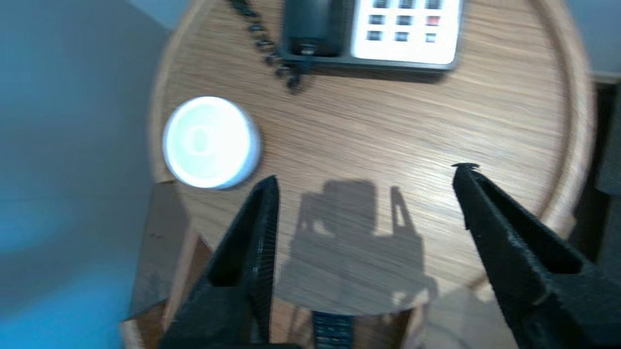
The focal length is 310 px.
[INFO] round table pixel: [388, 120]
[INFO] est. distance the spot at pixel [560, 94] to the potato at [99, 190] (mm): Not found.
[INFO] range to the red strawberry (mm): Red strawberry not visible.
